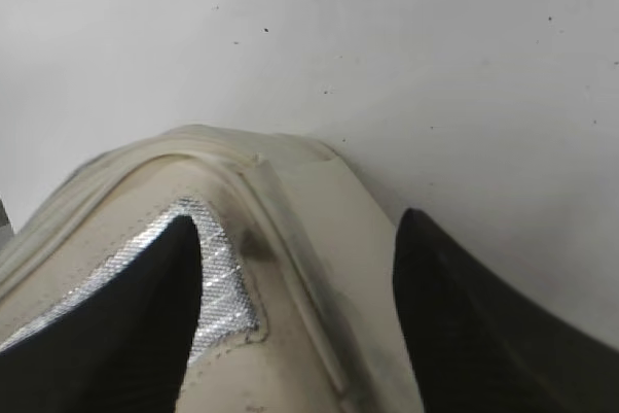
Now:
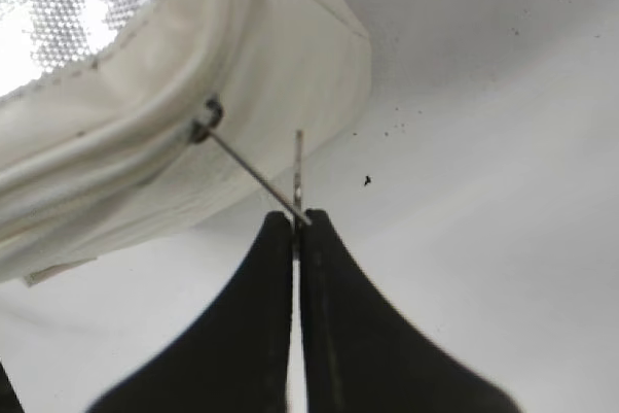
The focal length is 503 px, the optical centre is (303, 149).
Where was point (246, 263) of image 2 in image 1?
on the gripper
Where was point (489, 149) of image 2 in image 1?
out of view
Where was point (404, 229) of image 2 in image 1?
out of view
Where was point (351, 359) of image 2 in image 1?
on the gripper
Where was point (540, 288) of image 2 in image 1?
out of view
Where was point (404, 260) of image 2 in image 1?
out of view
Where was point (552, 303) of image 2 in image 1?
out of view
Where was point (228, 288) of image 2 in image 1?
on the gripper
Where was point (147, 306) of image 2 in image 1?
out of view
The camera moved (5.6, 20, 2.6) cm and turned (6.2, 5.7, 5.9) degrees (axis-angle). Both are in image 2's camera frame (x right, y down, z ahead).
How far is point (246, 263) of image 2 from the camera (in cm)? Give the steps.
Match in image 1: it moves with the camera, so can't triangulate
Estimated depth ≈ 9.3 cm
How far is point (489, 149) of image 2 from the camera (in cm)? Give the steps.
Match in image 1: out of view, so can't triangulate
Estimated depth ≈ 19.2 cm
